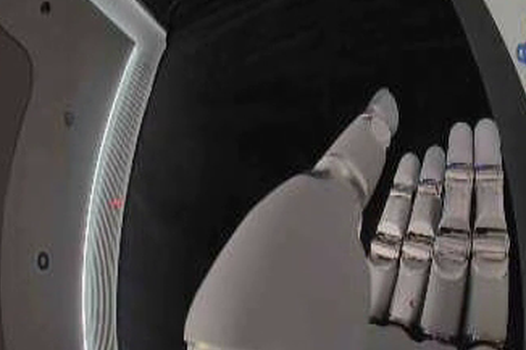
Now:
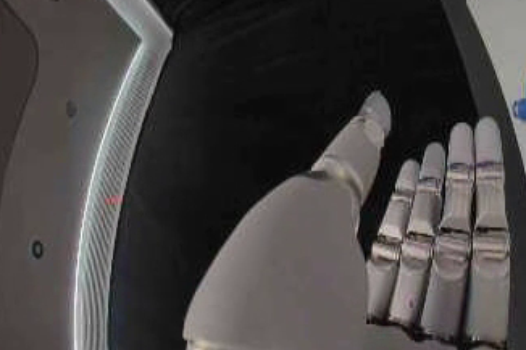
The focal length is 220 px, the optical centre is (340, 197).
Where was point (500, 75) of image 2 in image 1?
[501, 24]
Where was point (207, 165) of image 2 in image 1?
[207, 158]
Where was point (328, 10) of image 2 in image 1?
out of view
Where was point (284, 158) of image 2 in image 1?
[284, 143]
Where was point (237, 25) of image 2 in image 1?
[230, 16]
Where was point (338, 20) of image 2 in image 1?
[331, 0]
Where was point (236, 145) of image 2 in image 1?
[235, 135]
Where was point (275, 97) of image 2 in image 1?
[271, 83]
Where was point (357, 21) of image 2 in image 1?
out of view
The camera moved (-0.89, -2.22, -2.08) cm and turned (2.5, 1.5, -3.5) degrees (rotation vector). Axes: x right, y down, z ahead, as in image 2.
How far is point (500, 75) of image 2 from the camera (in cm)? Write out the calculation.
Same point in image 1: (501, 24)
Lens distortion: too large to triangulate
Depth ≈ 24.7 cm
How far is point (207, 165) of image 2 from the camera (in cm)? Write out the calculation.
Same point in image 1: (207, 158)
Lens distortion: too large to triangulate
Depth ≈ 91.8 cm
